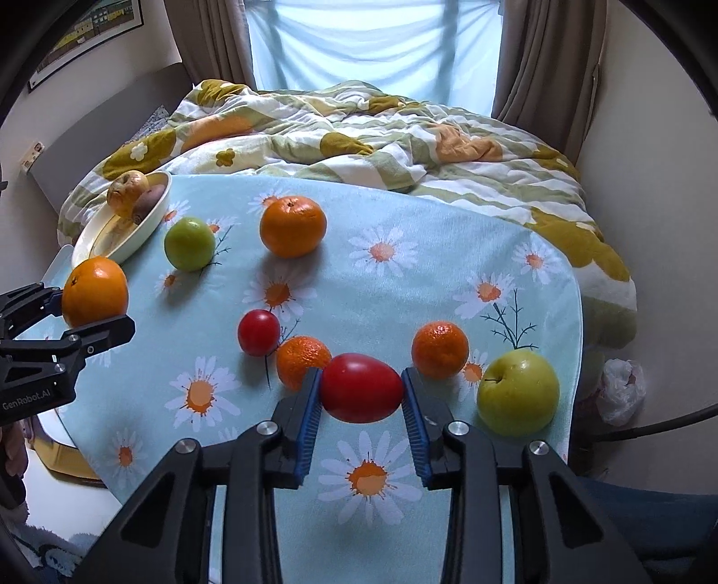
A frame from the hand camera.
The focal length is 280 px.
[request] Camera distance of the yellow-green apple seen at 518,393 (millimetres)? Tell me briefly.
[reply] Estimated at 127 mm.
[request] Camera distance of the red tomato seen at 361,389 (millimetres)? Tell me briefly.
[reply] Estimated at 101 mm.
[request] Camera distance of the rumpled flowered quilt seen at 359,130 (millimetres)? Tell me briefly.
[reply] Estimated at 760 mm.
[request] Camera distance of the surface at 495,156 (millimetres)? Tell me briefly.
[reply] Estimated at 642 mm.
